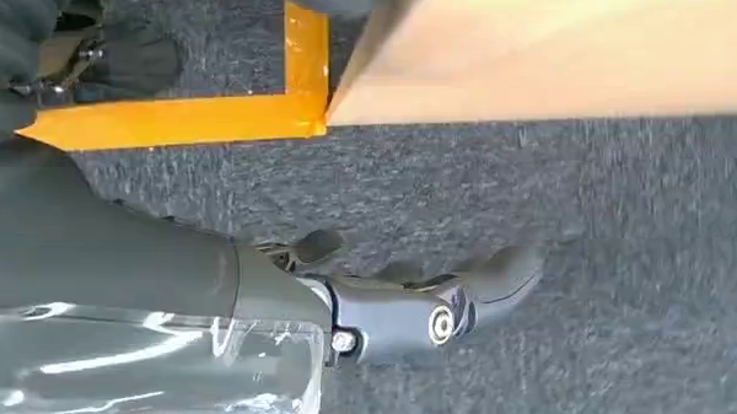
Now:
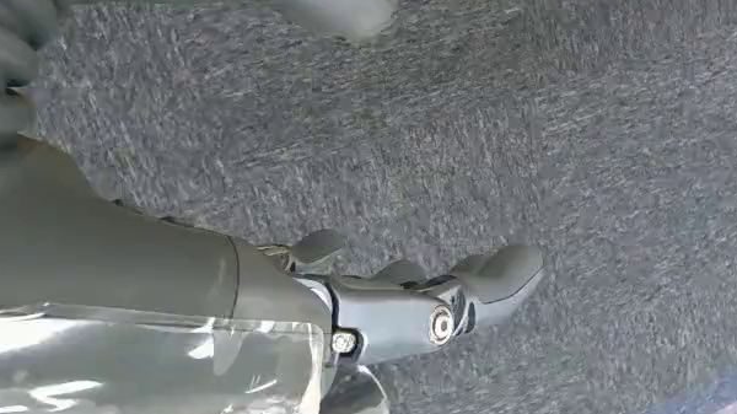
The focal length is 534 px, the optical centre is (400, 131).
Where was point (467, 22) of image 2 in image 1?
[522, 236]
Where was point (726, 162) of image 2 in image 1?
out of view
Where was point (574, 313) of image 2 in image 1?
out of view
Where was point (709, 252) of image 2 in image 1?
out of view
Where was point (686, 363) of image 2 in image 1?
out of view
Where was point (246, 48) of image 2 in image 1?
[296, 223]
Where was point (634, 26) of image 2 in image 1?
[702, 269]
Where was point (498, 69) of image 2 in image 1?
[548, 290]
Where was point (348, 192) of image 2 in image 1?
[364, 394]
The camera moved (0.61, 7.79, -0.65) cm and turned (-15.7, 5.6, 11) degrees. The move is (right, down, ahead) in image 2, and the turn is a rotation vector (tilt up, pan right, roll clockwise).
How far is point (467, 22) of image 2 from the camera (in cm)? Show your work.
In image 1: (522, 236)
Lens distortion: small
Corrected for the turn = (522, 236) rotated by (15.7, -5.6, -11) degrees = (470, 69)
Parallax in y = 69 - 22 = 47 px
Pixels from centre = 69 - 131 = -62 px
Depth = (focal length * move down - pixels from centre * move ahead) / parallax = (534 * 7.79 - (-62) * (-0.65)) / 47 = (4159.86 - 40.3) / 47 = 4119.56 / 47 = 87.7 cm
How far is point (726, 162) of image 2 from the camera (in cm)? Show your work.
In image 1: out of view, so can't triangulate
Estimated depth ~ 109.6 cm
